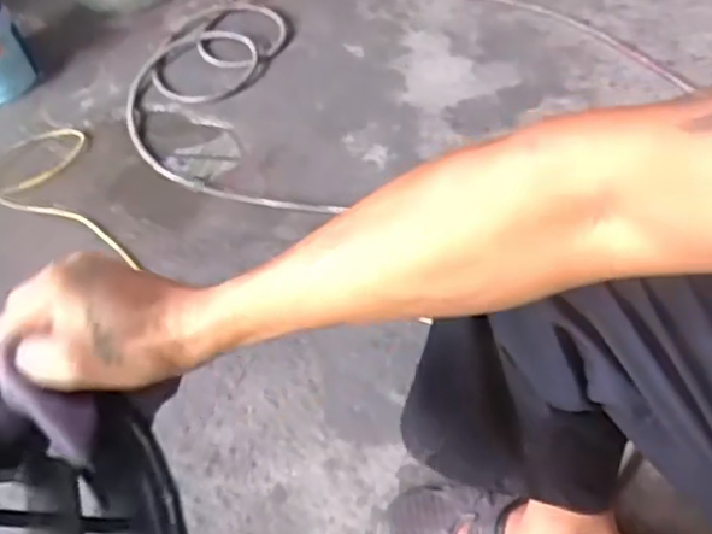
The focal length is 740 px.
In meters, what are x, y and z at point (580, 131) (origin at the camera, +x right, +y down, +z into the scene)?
(0.104, -0.062, 0.330)

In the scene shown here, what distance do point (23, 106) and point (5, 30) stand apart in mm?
136

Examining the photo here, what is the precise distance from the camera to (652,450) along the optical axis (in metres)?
0.481

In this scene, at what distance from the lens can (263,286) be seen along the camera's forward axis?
41.8 centimetres

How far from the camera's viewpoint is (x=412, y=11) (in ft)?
4.689

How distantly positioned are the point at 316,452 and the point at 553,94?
768mm

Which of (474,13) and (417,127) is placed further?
(474,13)

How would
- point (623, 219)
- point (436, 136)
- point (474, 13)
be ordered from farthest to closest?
point (474, 13) > point (436, 136) > point (623, 219)

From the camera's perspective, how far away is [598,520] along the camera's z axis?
65.6 cm

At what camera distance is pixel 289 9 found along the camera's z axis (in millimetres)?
1479

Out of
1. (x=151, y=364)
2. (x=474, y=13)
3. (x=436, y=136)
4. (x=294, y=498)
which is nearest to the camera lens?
(x=151, y=364)

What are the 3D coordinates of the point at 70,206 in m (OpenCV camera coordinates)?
(-0.448, -0.101, 1.273)

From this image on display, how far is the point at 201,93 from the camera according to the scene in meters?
1.400

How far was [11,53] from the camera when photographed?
1.403 m

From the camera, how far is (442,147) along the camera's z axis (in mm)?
1254

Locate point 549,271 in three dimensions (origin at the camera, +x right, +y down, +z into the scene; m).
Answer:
(0.096, 0.002, 0.359)

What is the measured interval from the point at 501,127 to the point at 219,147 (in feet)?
1.626

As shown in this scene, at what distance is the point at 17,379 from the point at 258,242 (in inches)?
30.08

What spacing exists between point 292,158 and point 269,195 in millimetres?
71

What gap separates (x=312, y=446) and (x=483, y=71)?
28.88 inches

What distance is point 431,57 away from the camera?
4.403 ft

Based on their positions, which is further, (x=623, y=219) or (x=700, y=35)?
(x=700, y=35)

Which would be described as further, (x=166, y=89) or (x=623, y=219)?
(x=166, y=89)
